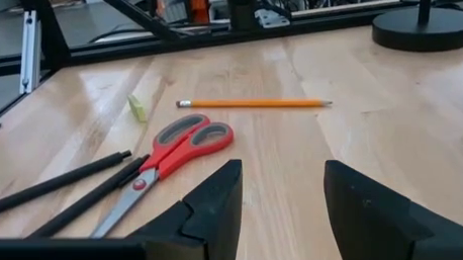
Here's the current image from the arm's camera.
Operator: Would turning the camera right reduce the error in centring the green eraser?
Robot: No.
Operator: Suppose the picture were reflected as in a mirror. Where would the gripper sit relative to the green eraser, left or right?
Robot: Left.
